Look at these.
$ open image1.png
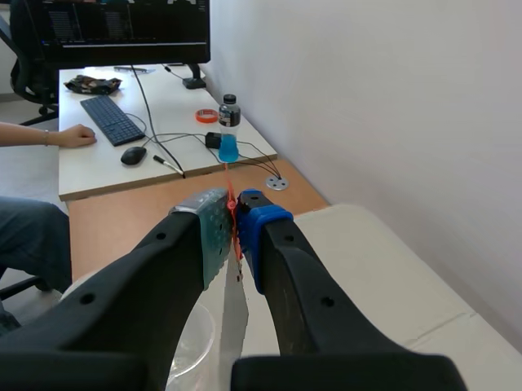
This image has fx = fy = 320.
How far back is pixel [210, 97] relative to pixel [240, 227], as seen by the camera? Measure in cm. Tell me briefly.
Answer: by 134.7 cm
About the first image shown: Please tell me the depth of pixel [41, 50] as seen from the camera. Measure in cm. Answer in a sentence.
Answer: That's 110.5 cm.
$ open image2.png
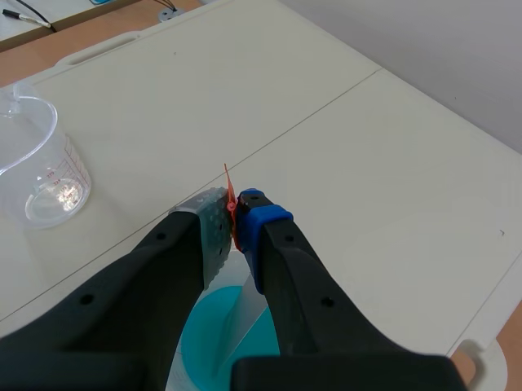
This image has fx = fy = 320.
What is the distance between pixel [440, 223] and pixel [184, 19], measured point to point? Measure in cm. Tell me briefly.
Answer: Just about 44.1 cm.
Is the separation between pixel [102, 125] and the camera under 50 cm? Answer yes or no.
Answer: Yes.
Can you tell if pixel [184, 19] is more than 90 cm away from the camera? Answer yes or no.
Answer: No.
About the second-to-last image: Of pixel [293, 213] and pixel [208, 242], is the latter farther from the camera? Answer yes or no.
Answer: No.
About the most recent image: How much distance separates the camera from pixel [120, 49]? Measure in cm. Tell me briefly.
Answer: Maybe 43.2 cm.
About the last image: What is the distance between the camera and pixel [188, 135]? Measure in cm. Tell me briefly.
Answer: Around 36.1 cm.
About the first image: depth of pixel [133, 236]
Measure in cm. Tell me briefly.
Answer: 80.3 cm or so.
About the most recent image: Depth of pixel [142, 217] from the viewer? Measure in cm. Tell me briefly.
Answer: 30.7 cm from the camera.
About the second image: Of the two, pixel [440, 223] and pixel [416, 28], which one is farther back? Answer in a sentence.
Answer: Pixel [416, 28] is the more distant one.
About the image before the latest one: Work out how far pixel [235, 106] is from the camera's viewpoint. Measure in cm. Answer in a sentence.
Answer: It's 96.9 cm away.
